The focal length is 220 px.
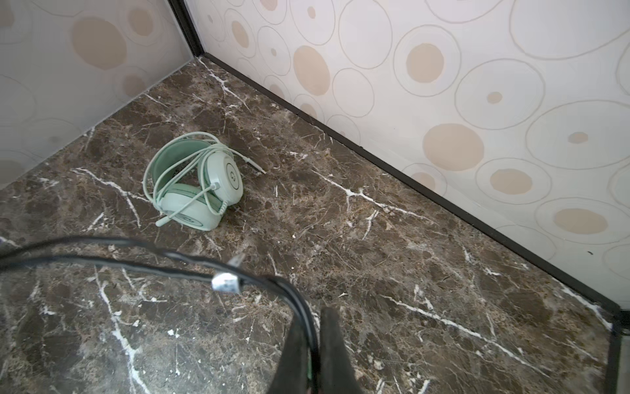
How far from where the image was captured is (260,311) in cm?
38.4

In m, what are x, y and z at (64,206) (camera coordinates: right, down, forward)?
(-0.521, 0.024, 0.460)

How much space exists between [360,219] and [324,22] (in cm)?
35.6

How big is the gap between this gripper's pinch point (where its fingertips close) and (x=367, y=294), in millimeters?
339

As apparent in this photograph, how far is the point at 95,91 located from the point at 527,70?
88.8cm

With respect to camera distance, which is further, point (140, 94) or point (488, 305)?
point (140, 94)

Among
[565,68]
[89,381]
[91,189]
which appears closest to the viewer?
[565,68]

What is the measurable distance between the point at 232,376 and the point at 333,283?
20.7cm

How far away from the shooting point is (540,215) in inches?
15.60

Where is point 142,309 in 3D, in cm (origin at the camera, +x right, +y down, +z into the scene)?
(-29.7, 18.7, 38.2)

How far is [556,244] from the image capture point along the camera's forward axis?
0.413 m

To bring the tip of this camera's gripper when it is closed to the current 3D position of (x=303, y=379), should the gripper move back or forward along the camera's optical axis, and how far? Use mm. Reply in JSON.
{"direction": "back", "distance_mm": 33}

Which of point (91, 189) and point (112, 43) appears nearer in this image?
point (91, 189)

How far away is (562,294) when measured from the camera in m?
0.401

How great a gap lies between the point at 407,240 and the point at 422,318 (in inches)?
5.03

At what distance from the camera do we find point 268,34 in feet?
1.658

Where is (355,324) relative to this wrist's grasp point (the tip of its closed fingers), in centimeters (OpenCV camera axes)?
(7.1, 15.8, 28.3)

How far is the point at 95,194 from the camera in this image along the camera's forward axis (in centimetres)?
47.3

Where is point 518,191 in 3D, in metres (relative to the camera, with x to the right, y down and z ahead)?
(0.363, -0.005, 0.393)

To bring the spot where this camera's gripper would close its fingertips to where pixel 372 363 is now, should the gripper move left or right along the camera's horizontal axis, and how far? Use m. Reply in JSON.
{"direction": "right", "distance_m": 0.094}

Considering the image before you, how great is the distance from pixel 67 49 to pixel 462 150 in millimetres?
861

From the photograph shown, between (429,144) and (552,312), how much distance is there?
34.9 centimetres

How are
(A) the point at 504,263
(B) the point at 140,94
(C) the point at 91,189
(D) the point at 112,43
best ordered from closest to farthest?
1. (A) the point at 504,263
2. (C) the point at 91,189
3. (D) the point at 112,43
4. (B) the point at 140,94

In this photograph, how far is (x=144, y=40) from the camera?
1.963 ft

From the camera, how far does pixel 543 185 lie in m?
0.360

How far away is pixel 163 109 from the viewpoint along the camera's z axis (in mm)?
576
